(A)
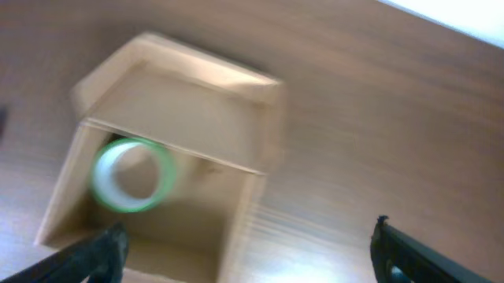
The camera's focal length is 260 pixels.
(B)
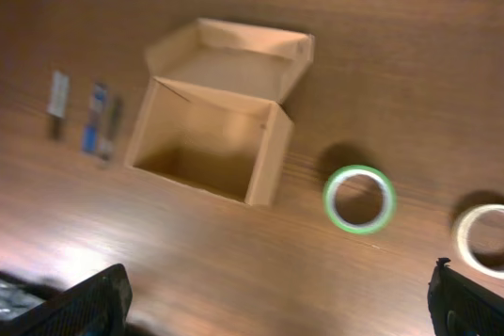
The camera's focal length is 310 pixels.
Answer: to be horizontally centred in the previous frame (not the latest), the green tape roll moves right.
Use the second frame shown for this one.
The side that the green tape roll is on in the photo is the right.
